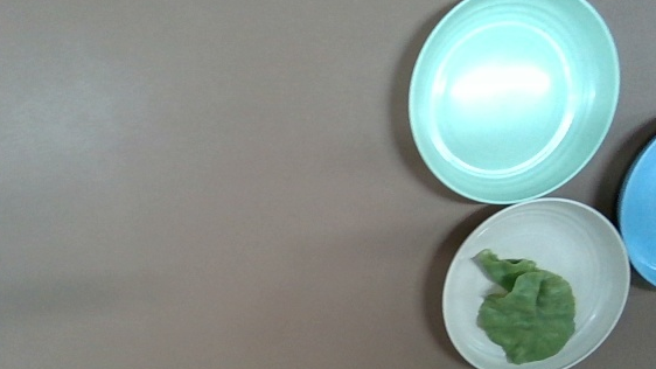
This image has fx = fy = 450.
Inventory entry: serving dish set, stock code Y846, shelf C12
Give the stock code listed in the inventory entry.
The stock code is Y846.
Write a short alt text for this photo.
A green leaf lies in a whitish dish beside a mint green dish and a partly visible blue one.
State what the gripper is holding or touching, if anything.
No gripper is visible in the photo, and nothing is seen being held.
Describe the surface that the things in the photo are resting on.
a plain brownish-grey surface
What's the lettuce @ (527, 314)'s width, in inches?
About 4.0 in
